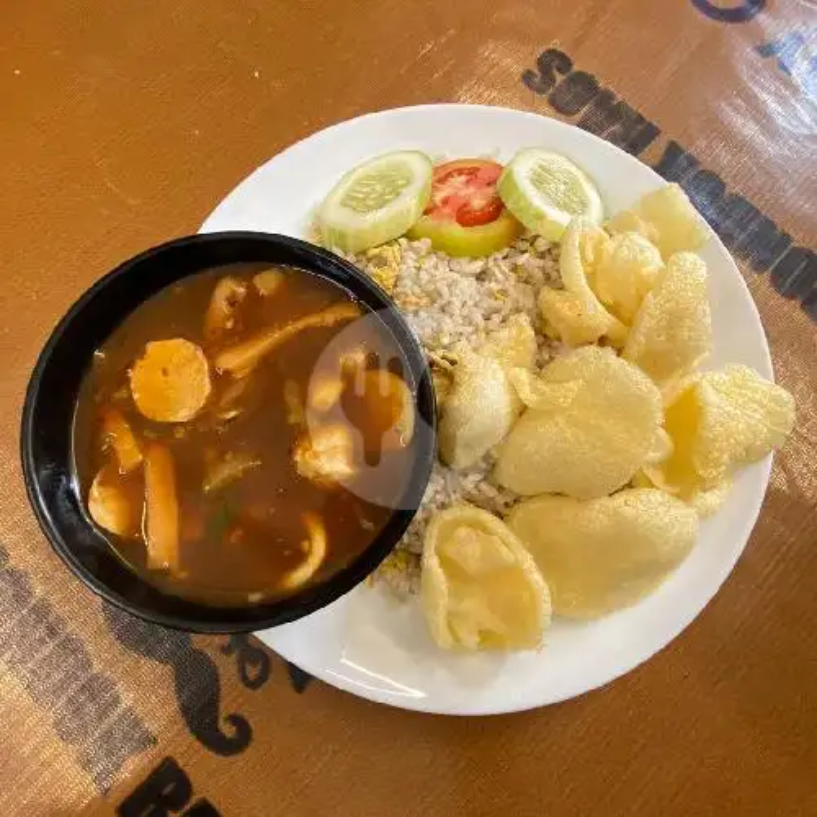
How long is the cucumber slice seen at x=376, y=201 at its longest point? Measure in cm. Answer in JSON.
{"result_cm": 5.3}

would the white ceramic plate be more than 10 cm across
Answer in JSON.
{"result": true}

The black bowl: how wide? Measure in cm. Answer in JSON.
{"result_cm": 14.7}

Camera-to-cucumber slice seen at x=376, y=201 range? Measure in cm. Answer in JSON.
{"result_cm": 55.1}

